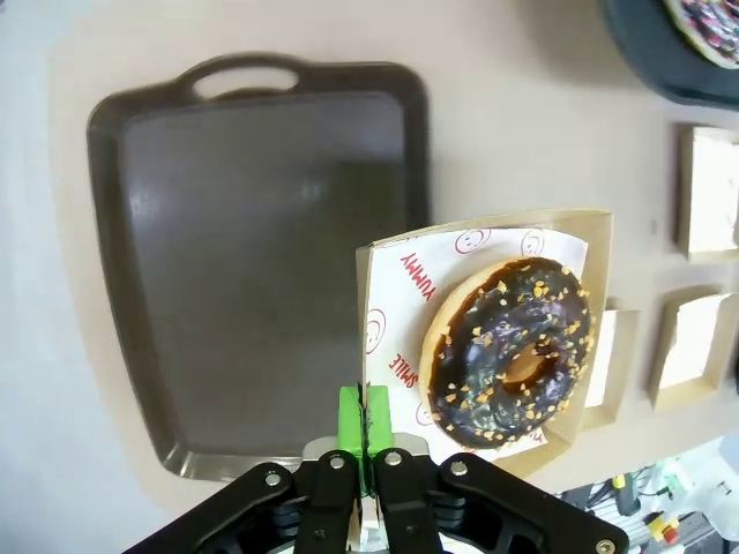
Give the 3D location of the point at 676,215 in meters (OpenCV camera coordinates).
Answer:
(0.332, -0.072, 0.361)

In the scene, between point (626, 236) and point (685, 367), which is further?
point (685, 367)

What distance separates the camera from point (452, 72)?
0.31 metres

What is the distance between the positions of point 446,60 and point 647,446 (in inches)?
21.67

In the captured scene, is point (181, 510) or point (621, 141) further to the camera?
point (181, 510)

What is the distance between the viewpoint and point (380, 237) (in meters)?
0.35

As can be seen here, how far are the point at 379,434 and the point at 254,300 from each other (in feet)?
0.87

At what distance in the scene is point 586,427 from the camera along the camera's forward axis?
0.41m

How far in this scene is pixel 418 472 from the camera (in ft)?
0.33

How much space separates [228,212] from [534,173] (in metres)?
0.27

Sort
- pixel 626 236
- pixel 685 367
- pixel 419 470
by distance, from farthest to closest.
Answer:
pixel 685 367 → pixel 626 236 → pixel 419 470

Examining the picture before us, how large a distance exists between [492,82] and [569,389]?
0.26 metres

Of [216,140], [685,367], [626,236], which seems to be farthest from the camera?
[685,367]

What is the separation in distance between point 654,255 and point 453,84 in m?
0.28

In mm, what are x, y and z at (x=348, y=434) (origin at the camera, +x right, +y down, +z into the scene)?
(-6, 45, 118)

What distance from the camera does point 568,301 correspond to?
0.514ft

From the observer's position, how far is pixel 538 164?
34.0cm

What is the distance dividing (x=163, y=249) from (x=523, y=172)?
0.33 metres

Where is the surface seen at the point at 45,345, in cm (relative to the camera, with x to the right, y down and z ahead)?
(-35.9, 7.1, 36.3)

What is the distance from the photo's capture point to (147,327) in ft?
1.18

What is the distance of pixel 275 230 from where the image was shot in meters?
0.34

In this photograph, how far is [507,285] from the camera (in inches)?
5.79

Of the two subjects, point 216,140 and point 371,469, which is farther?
point 216,140
